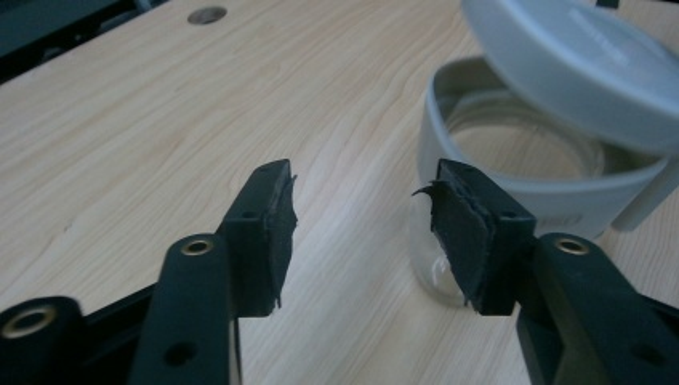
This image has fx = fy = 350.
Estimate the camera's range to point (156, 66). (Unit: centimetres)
Maybe 36.8 cm.

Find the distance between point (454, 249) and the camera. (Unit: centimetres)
9.8 cm.

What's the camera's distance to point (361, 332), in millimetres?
Roughly 186 mm from the viewpoint.

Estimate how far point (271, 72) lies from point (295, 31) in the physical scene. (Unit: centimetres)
Just about 8.0 cm.

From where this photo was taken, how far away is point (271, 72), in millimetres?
It's 344 mm away.

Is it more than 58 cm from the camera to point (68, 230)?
Nope

